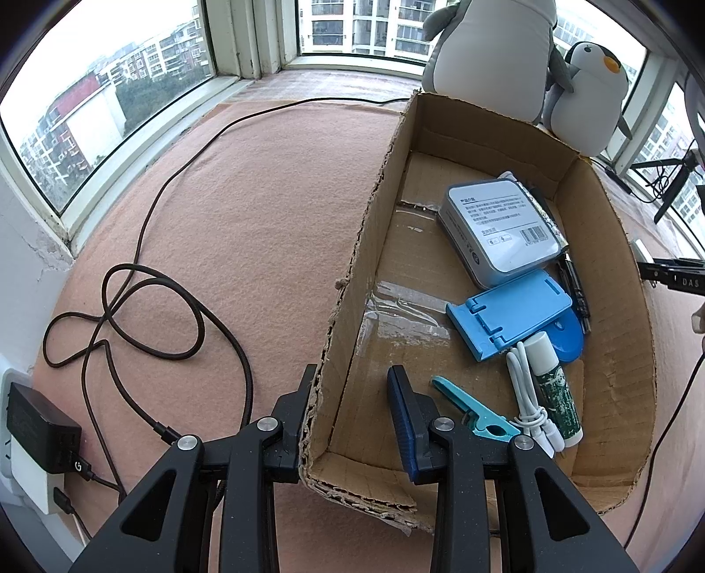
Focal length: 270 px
Please determine how far apart point (252, 170) and point (525, 279) are. (Unit: meters) Leave out the unit.

0.228

Determine whether point (420, 114) is located at a distance greater than 0.4 m from the camera.

No

Determine whether point (290, 101) is positioned at a distance of less than 0.6 m from the camera.

Yes

how far is it point (341, 414) to point (528, 243)
(Unit: meters) Leave out the unit.

0.147

